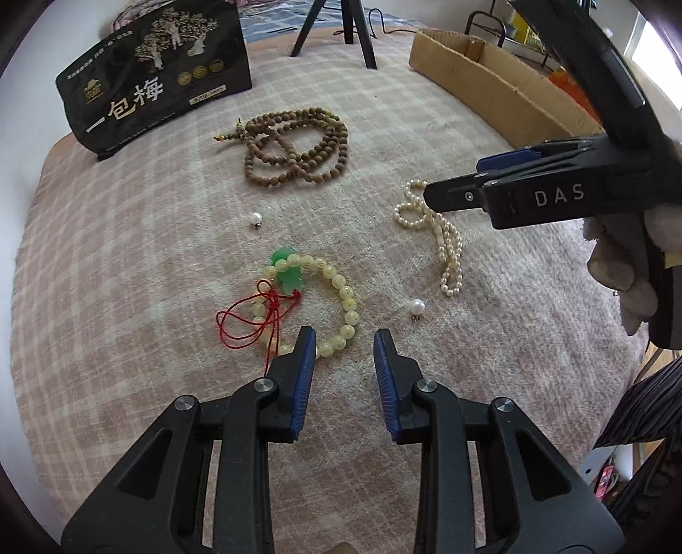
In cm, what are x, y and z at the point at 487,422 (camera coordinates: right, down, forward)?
(4.4, 4.6, 6.0)

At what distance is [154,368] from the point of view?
12.3 centimetres

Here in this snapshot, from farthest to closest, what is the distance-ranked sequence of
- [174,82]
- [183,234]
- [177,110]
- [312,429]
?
[177,110]
[174,82]
[183,234]
[312,429]

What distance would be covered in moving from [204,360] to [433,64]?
381 mm

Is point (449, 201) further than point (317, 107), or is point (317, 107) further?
point (317, 107)

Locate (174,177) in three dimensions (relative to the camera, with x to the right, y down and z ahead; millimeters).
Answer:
(-146, -80, 185)

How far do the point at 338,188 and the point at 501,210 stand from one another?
118 millimetres

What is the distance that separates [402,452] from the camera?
11.4 cm

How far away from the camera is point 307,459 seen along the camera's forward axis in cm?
11.1

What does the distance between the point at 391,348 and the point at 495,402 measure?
47mm

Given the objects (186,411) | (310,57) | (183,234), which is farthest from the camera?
(310,57)

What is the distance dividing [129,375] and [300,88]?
315 mm

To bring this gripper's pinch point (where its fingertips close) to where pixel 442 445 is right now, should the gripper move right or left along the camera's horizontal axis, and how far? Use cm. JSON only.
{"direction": "right", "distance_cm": 2.5}

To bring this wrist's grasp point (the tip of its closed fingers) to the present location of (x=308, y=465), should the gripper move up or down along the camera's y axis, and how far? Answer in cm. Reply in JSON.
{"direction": "down", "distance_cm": 6.9}

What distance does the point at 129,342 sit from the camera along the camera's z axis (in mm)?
127

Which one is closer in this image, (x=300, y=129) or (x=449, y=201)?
(x=449, y=201)

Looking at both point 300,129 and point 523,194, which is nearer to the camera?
point 523,194

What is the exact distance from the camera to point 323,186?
18.0 centimetres

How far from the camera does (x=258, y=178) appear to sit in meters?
0.177

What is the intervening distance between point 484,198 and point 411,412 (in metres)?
0.082

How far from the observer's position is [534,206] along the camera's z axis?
79mm

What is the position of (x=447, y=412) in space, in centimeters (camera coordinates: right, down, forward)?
(3.0, 4.1, 6.3)

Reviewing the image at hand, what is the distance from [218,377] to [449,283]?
0.147 m

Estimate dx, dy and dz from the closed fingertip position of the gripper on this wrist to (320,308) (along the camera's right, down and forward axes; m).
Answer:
(-0.012, -0.012, 0.015)

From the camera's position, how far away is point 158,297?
0.141m

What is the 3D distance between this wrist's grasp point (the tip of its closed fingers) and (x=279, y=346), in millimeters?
35

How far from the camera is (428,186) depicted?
0.147 metres
